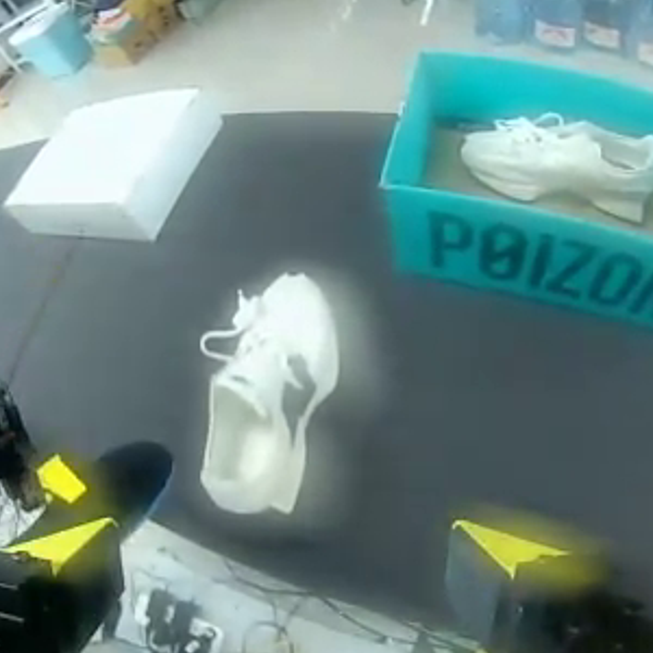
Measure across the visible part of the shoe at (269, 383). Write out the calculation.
True size ≈ 25.4 cm
Edges: (269, 286), (269, 508)
Size in pixels = 508 - 286 = 222 px
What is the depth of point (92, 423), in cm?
62.4
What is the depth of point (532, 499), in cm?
42.5
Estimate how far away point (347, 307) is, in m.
0.571
